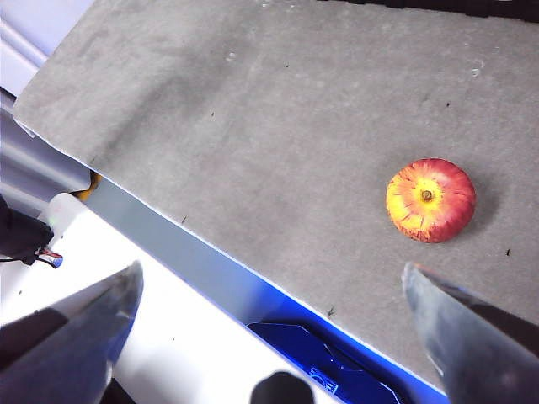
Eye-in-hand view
Q: Could you estimate how far the apple seen at (x=431, y=194) is from the fingertips of the gripper? Tell me briefly.
A: Estimated at 22 cm.
